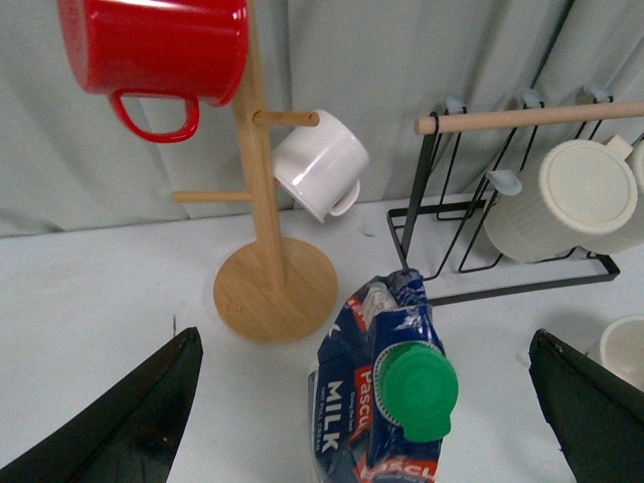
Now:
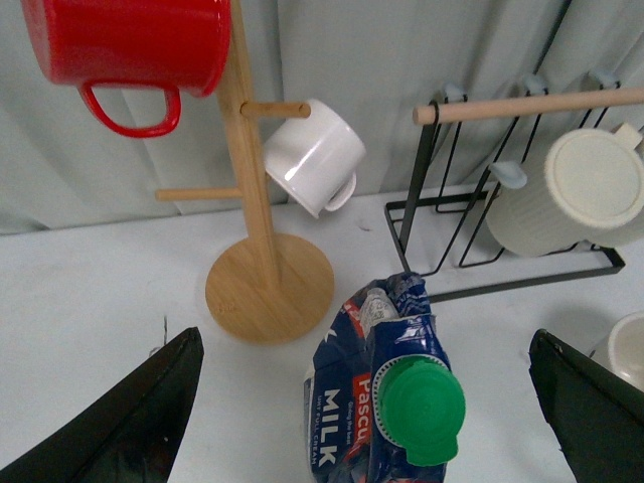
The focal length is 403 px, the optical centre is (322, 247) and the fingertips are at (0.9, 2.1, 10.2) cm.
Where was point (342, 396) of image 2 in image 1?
[345, 387]
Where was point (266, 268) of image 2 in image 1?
[272, 270]
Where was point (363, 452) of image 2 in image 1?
[364, 436]
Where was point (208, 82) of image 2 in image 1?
[226, 92]
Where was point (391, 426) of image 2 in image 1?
[390, 404]
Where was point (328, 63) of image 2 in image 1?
[335, 76]
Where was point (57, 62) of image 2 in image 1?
[93, 74]
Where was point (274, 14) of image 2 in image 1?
[285, 31]
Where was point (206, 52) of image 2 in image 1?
[225, 65]
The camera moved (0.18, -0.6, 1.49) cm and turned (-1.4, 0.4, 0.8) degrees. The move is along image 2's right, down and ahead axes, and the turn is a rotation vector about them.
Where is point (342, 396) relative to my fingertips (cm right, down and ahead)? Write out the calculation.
Same point in image 1: (345, 387)
Lens distortion: small
Without the rotation = (345, 387) rotated by (1.4, -0.4, -0.8) degrees = (344, 376)
Parallax in y = 376 - 396 = -20 px
Pixels from centre = 376 - 247 = 129 px
Depth = (focal length * move down - pixels from centre * move ahead) / parallax = (403 * (-0.6) - 129 * 1.49) / (-20) = (-241.8 - 192.21) / (-20) = -434.01 / (-20) = 21.7 cm
Right of the camera = (x - centre x) * depth / focal length = (342 - 322) * 21.7 / 403 = 1.1 cm
Down from the camera = (y - centre y) * depth / focal length = (396 - 247) * 21.7 / 403 = 8.0 cm
Offset = (right, down, depth) - fingertips = (1.1, 8.0, 21.7) - (0.9, 2.1, 10.2) = (0.2, 5.9, 11.5) cm
Between the fingers? no
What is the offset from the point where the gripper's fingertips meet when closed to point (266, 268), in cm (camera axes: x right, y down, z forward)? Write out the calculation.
Same point in image 1: (272, 270)
Lens distortion: small
Without the rotation = (272, 270) rotated by (1.4, -0.4, -0.8) degrees = (269, 261)
Parallax in y = 261 - 268 = -7 px, too small to triangulate
Depth ~ 36.0 cm
Right of the camera = (x - centre x) * depth / focal length = (266 - 322) * 36.0 / 403 = -5.0 cm
Down from the camera = (y - centre y) * depth / focal length = (268 - 247) * 36.0 / 403 = 1.9 cm
Offset = (right, down, depth) - fingertips = (-5.0, 1.9, 36.0) - (0.9, 2.1, 10.2) = (-5.9, -0.2, 25.8) cm
Between the fingers? no
